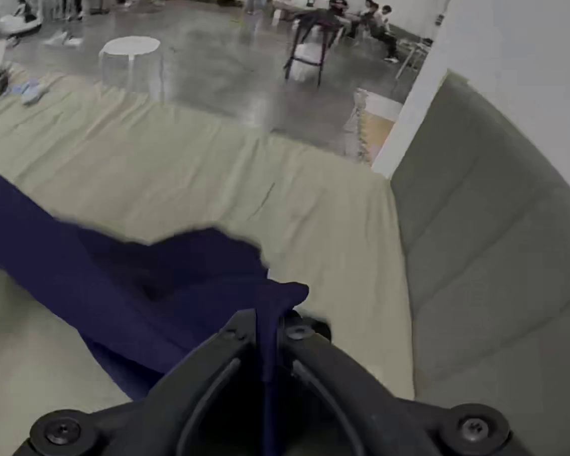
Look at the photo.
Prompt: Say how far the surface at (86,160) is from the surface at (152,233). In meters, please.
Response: Approximately 0.274 meters

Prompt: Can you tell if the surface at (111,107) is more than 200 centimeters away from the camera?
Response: No

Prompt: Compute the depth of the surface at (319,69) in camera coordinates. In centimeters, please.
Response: Approximately 256.9 centimeters

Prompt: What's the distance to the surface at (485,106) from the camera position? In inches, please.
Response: Approximately 16.9 inches

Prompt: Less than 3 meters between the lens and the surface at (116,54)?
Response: Yes

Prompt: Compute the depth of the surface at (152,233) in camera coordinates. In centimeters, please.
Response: Approximately 48.2 centimeters

